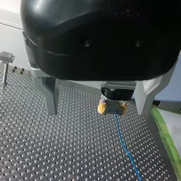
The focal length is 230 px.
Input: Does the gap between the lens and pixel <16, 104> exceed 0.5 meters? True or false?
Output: true
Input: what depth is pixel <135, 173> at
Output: 0.579 meters
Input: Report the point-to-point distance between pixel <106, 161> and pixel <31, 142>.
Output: 0.197 meters
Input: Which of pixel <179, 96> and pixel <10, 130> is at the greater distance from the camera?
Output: pixel <179, 96>
